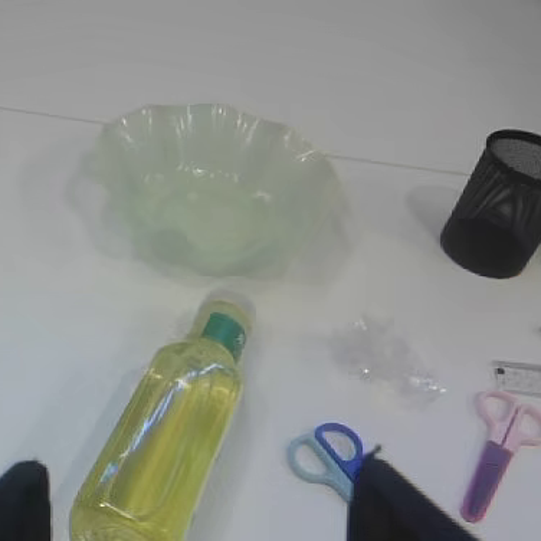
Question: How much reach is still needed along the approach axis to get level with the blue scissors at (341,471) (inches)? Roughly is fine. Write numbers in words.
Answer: Eleven inches

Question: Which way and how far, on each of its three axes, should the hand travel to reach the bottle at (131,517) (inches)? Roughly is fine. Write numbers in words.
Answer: Left by one inch, down by six inches, forward by eight inches

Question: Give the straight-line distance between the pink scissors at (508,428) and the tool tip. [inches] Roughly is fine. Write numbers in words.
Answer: Seventeen inches

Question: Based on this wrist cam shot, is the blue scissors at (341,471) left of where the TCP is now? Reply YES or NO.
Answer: NO

